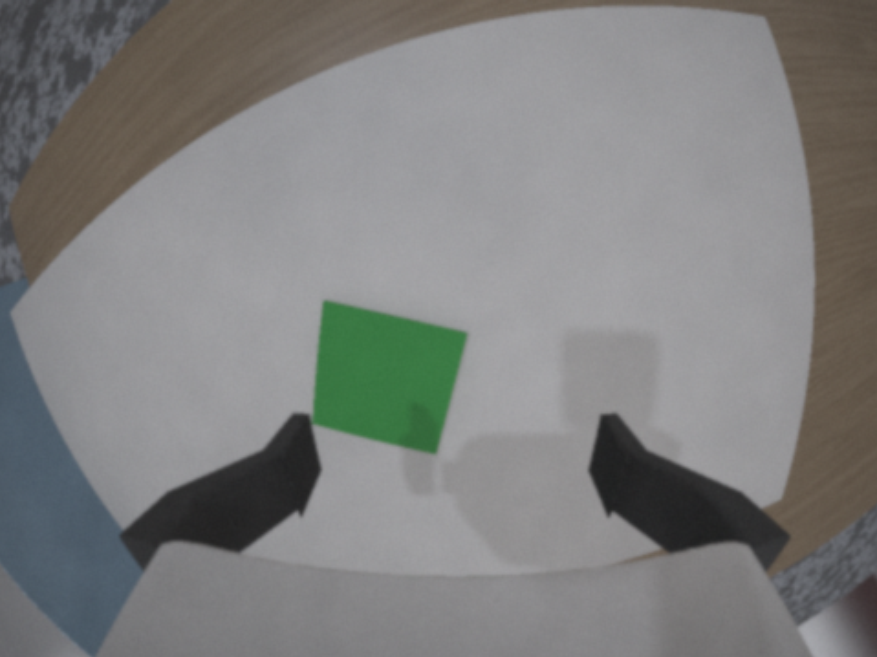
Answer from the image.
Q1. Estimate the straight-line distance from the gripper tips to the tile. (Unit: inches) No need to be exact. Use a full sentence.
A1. The straight-line distance between the gripper tips and the tile is 3 inches.

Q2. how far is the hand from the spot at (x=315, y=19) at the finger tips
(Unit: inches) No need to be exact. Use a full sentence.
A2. The spot at (x=315, y=19) is located 8 inches from the end effector's fingertips.

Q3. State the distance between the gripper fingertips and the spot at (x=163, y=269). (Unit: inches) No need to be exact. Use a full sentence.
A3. The gap between the jaw tips and the spot at (x=163, y=269) is about 8 inches.

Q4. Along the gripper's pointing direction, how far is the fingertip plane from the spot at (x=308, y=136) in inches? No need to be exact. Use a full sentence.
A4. The approach depth from the fingertips to the spot at (x=308, y=136) is about 3 inches.

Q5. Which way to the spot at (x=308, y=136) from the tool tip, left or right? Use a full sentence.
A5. The lateral correction needed for the spot at (x=308, y=136) is to the left.

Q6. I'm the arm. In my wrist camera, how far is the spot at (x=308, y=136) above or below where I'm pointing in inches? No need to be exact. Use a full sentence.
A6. The vertical component of the spot at (x=308, y=136)'s offset from the gripper axis, in the wrist image, is 4 inches up.

